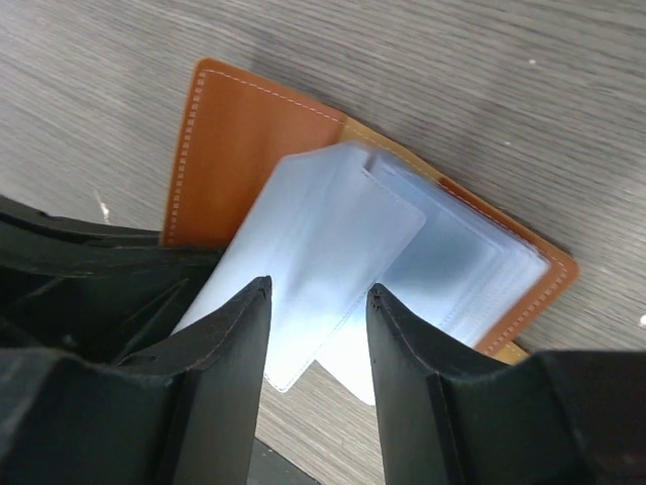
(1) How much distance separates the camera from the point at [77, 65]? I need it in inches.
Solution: Depth: 8.4 inches.
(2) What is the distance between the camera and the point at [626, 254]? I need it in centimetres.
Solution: 13.0 centimetres.
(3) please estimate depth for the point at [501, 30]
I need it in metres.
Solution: It's 0.124 metres away.
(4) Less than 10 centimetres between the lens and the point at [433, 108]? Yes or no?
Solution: No
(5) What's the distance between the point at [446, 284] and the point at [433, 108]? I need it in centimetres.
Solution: It's about 6.4 centimetres.
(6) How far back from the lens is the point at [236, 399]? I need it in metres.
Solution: Estimated at 0.092 metres.
